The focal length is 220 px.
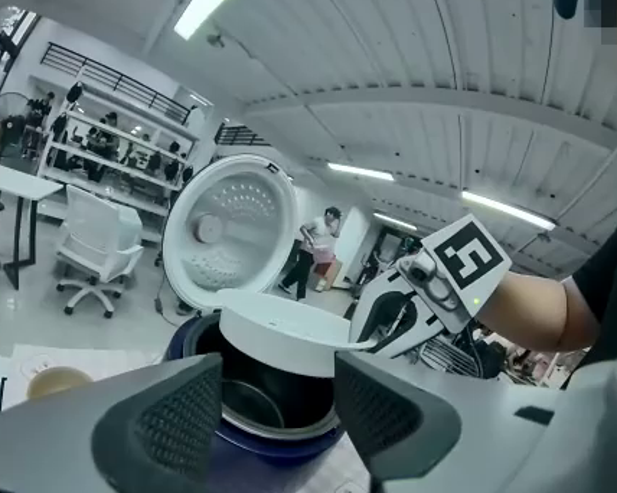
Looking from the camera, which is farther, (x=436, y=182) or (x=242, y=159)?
(x=436, y=182)

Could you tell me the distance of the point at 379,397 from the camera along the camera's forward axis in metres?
0.067

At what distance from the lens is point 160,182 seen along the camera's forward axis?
250.2 cm

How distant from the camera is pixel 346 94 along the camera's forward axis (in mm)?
2214

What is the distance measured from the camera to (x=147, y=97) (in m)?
5.043

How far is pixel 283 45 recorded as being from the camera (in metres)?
1.824

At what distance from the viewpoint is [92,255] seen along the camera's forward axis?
101.2cm

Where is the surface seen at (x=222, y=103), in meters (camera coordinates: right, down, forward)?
(-1.416, -2.516, 3.206)

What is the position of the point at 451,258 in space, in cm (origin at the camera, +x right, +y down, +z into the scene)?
(15.1, 1.2, 21.4)

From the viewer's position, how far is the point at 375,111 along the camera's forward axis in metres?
2.467

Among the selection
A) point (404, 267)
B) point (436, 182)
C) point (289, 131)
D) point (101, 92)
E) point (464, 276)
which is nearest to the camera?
point (464, 276)

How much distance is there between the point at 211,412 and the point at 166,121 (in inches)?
141.88

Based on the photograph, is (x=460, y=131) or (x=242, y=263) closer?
(x=242, y=263)

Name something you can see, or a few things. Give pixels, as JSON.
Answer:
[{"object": "metal inner pot", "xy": [255, 401]}]

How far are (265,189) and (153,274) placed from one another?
8.120 feet

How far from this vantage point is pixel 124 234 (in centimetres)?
149.6

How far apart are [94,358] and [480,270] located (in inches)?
25.30

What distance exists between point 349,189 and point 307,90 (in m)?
2.843
